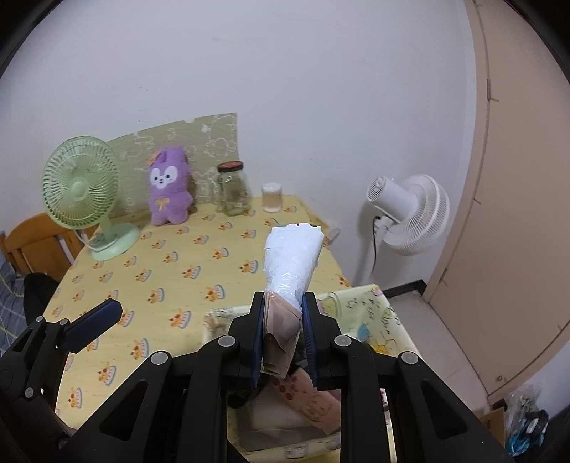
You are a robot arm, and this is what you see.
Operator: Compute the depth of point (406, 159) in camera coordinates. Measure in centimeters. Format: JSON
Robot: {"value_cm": 72.4}
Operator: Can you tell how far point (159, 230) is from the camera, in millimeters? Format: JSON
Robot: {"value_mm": 552}
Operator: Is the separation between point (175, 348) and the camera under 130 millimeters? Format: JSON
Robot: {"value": false}
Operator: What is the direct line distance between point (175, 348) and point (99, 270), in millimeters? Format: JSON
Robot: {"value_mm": 345}
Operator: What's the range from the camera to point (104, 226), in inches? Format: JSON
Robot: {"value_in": 18.0}
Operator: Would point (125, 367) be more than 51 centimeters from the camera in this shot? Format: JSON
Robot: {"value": false}
